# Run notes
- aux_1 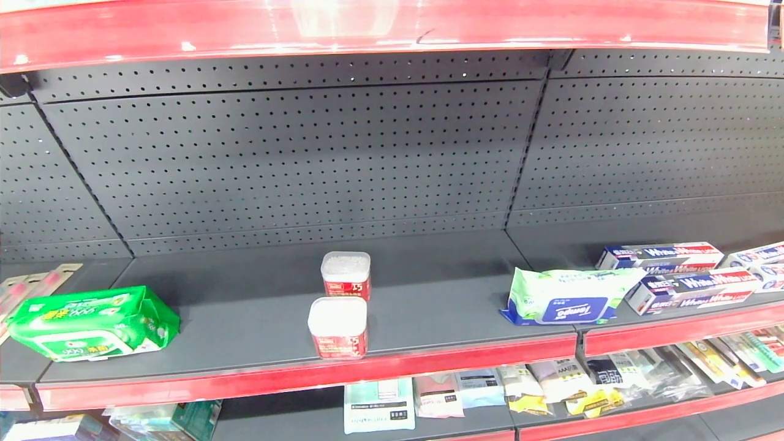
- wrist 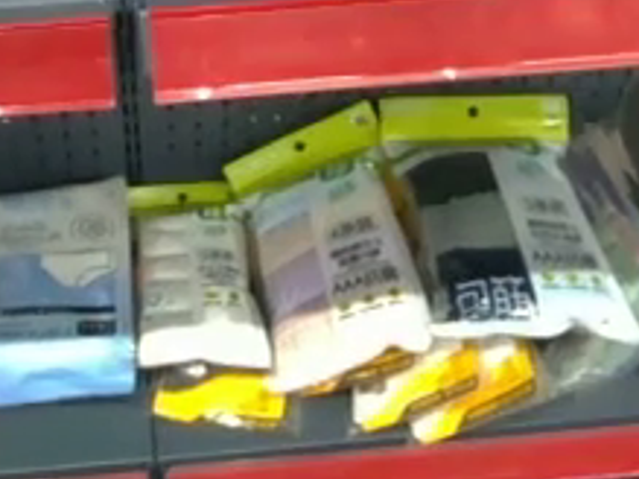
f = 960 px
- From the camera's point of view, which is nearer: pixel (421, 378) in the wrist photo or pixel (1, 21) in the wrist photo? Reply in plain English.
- Pixel (1, 21) in the wrist photo is in front.
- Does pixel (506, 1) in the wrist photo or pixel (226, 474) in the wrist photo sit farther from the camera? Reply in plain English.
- Pixel (226, 474) in the wrist photo lies farther out.
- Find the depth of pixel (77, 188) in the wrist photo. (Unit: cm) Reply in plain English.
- The depth is 81.2 centimeters.
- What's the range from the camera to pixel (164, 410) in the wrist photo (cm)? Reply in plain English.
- Close to 73.6 centimeters.
